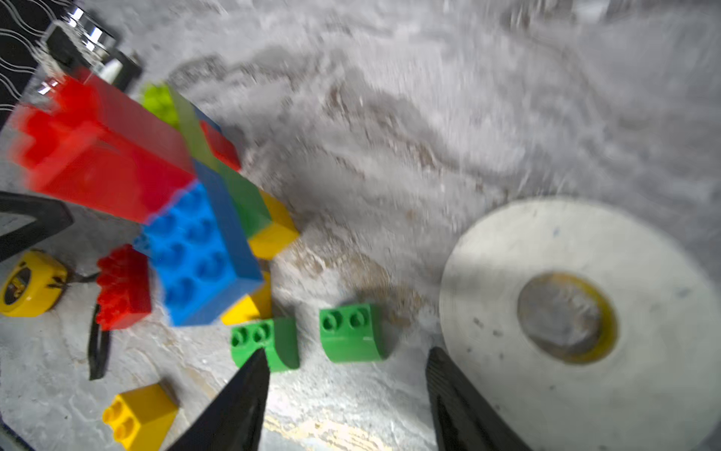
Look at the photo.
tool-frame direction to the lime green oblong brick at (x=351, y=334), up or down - down
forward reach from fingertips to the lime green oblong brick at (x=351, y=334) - 0.04 metres
